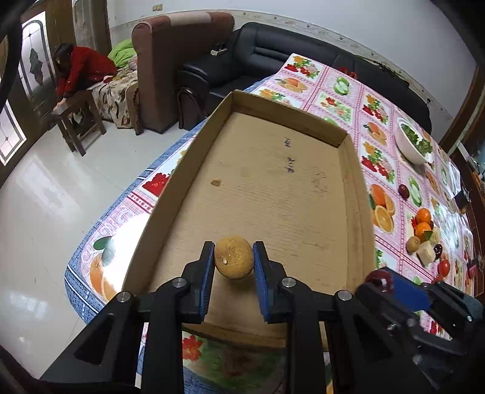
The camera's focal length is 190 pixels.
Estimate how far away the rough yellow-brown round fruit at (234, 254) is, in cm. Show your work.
True size ≈ 2.7 cm
Edge pixels: (234, 235), (234, 279)
Size in the image = 279 - 235 = 44 px
Depth = focal length * true size / size in the image = 190 * 2.7 / 44 = 11.7 cm
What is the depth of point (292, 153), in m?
0.252
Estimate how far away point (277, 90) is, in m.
0.364
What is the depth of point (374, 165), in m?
0.281
